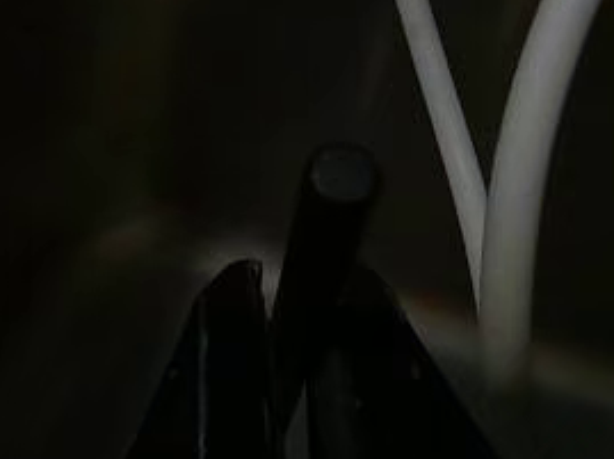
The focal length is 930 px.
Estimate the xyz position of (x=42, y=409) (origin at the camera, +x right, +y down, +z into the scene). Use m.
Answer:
(-0.100, 0.068, 0.344)

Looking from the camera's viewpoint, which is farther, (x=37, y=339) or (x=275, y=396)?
(x=37, y=339)

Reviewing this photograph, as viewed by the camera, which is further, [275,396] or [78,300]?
[78,300]

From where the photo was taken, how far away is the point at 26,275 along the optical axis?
0.342 meters

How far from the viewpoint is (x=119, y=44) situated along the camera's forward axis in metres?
0.319

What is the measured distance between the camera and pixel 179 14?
319 millimetres

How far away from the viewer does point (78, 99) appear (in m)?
0.322

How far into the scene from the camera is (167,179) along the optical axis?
37.1cm

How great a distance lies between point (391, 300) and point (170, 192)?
29.0 centimetres

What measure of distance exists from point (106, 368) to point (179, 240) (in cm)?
6.2

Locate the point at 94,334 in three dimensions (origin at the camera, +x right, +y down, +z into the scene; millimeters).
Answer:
(-86, 41, 364)

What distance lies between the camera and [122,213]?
1.232 feet

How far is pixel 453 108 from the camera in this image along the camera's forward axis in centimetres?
22.5

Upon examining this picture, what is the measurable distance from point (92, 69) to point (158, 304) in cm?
10.7

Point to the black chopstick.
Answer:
(316, 240)

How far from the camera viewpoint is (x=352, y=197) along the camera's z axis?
0.079 m

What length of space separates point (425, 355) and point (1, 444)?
11.03 inches
